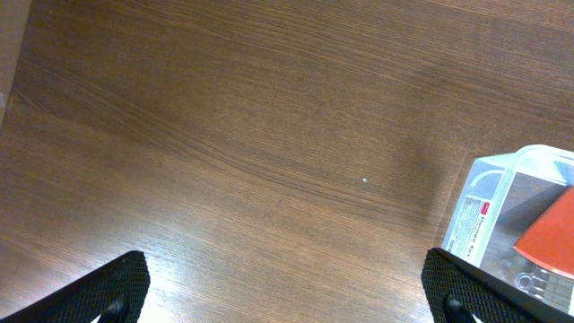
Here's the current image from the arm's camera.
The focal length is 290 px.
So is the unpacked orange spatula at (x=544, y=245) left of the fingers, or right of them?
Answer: right
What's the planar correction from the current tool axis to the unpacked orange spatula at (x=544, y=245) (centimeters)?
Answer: right 27.7 centimeters and down 14.5 centimeters
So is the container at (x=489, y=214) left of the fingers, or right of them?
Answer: right
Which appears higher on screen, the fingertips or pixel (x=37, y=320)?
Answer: the fingertips
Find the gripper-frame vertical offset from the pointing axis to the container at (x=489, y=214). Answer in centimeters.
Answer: down 7.9 centimeters
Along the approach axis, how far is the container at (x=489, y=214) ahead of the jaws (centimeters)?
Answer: 13.5 centimeters
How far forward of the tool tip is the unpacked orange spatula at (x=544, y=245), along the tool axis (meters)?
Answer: 0.170 meters
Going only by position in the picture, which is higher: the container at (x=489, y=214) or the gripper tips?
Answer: the container at (x=489, y=214)
